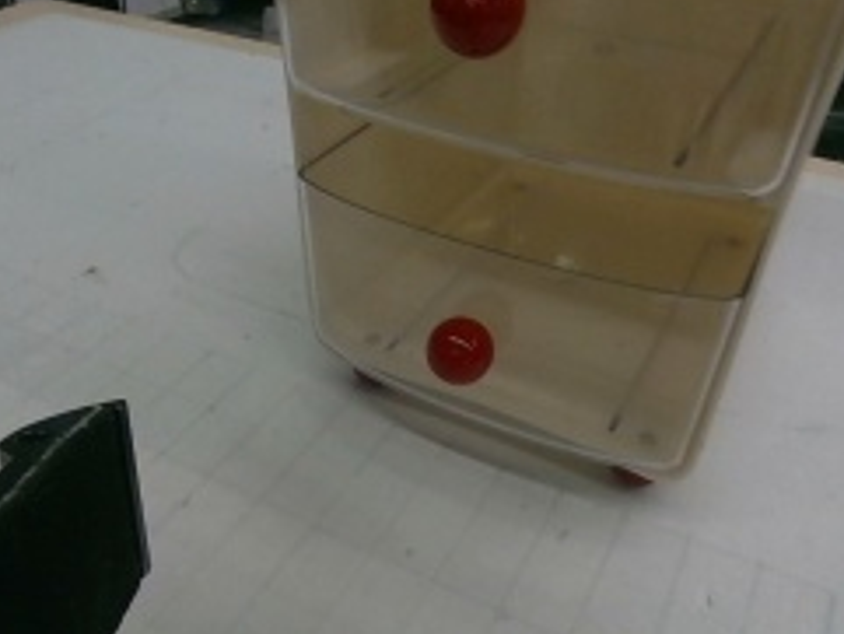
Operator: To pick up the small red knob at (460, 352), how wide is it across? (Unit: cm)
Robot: I'd say 1.6 centimeters.
